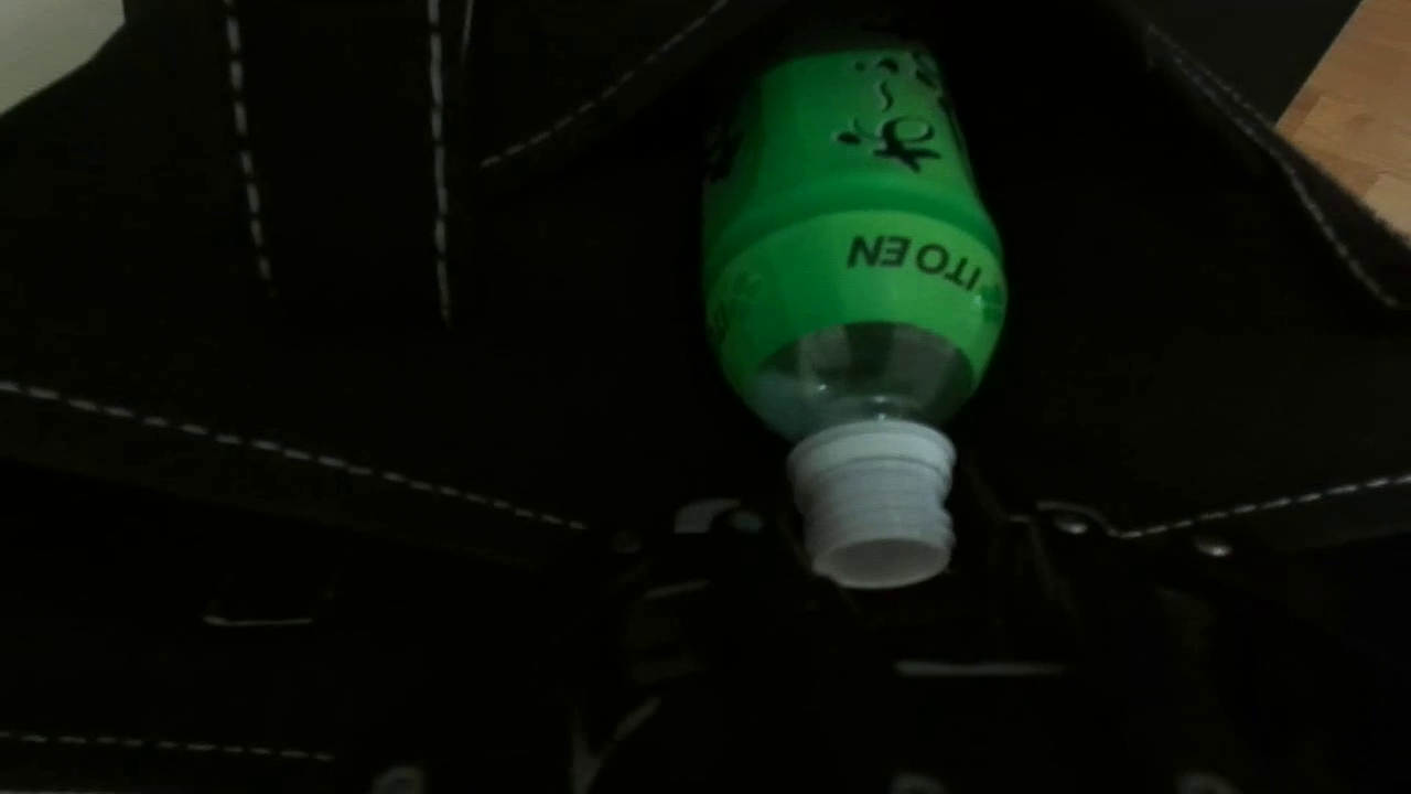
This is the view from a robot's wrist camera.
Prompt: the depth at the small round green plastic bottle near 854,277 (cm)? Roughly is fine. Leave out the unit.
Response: 16

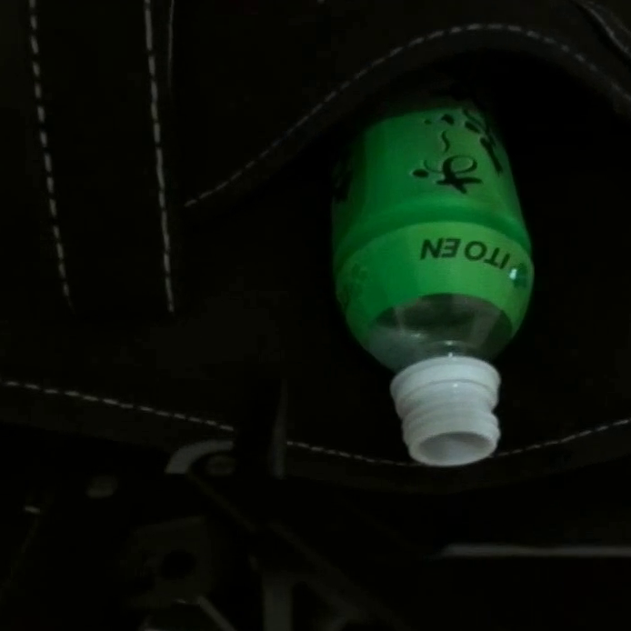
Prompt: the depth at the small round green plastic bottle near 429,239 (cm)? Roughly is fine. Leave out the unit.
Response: 20

